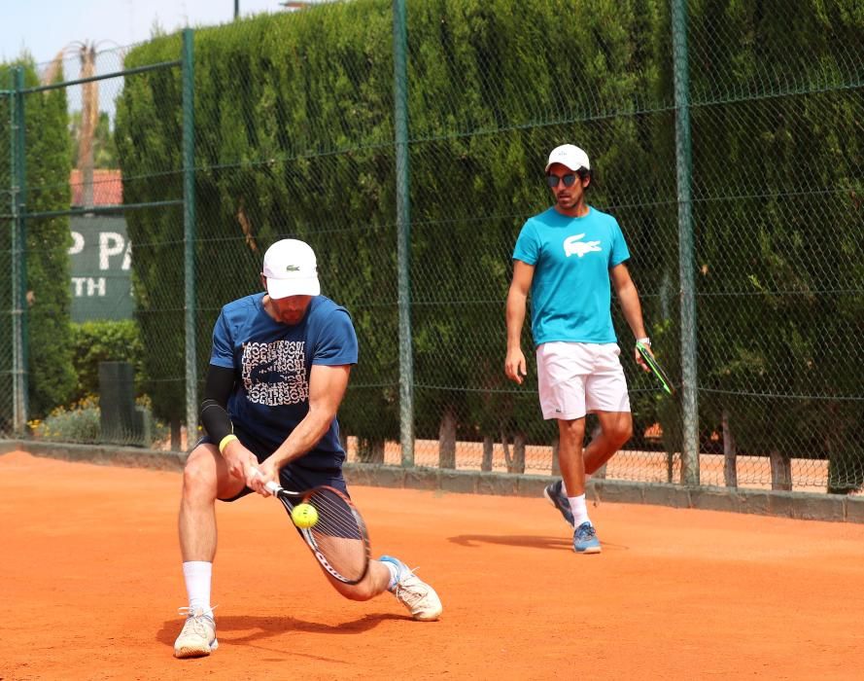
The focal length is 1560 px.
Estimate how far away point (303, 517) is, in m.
5.711
